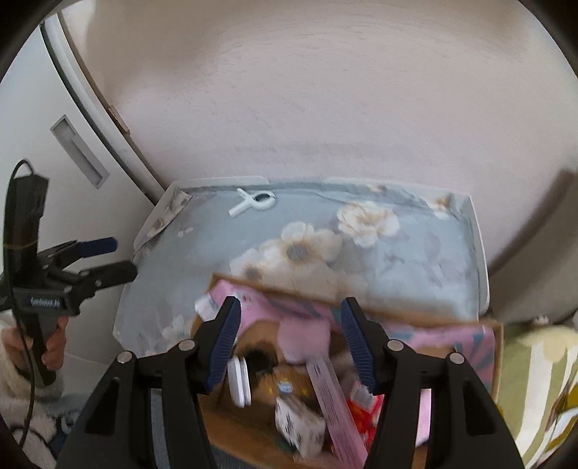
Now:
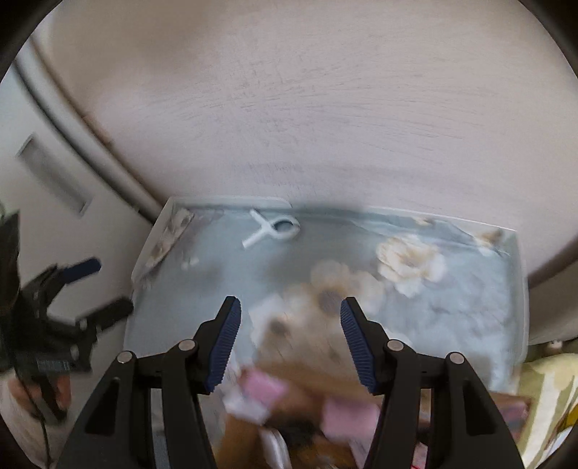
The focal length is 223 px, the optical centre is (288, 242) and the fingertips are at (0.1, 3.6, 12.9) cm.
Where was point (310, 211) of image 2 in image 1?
[283, 185]
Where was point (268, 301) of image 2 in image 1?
[246, 254]
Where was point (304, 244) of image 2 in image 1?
[278, 211]
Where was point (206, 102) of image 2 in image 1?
[205, 99]
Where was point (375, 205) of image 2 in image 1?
[336, 176]
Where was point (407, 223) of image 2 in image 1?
[363, 190]
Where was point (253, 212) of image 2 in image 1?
[239, 189]
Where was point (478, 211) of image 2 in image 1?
[428, 176]
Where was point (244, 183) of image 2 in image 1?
[232, 164]
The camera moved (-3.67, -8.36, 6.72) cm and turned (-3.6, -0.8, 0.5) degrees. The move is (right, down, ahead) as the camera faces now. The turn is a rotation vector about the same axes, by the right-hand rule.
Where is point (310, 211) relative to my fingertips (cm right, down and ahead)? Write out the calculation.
Same point in image 1: (283, 185)
Lens distortion: small
With the camera's turn undone = (283, 185) rotated by (3.6, 0.8, -0.5) degrees = (285, 170)
Shift in y = 170 − 211 = -41 px
Pixels from centre = 170 − 242 = -72 px
Depth = (focal length × move down − pixels from centre × move ahead) / shift = (223 × (-8.36) − (-72) × 6.72) / (-41) = (-1864.28 − (-483.84)) / (-41) = -1380.44 / (-41) = 33.7 cm
Right of the camera = (x − centre x) × depth / focal length = (310 − 288) × 33.7 / 223 = 3.3 cm
Down from the camera = (y − centre y) × depth / focal length = (211 − 242) × 33.7 / 223 = -4.7 cm
From the fingertips = (right, down, depth) − fingertips = (3.3, -4.7, 33.7) − (0.1, 3.6, 12.9) = (3.2, -8.3, 20.8) cm
Between the fingers? no
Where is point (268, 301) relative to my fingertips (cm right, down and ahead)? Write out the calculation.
Same point in image 1: (246, 254)
Lens distortion: small
With the camera's turn undone = (246, 254) rotated by (3.6, 0.8, -0.5) degrees = (249, 240)
Shift in y = 240 − 301 = -61 px
Pixels from centre = 240 − 242 = -2 px
Depth = (focal length × move down − pixels from centre × move ahead) / shift = (223 × (-8.36) − (-2) × 6.72) / (-61) = (-1864.28 − (-13.44)) / (-61) = -1850.84 / (-61) = 30.3 cm
Right of the camera ≈ -2.8 cm
Down from the camera ≈ 8.3 cm
From the fingertips = (right, down, depth) − fingertips = (-2.8, 8.3, 30.3) − (0.1, 3.6, 12.9) = (-2.9, 4.7, 17.4) cm
Between the fingers? no
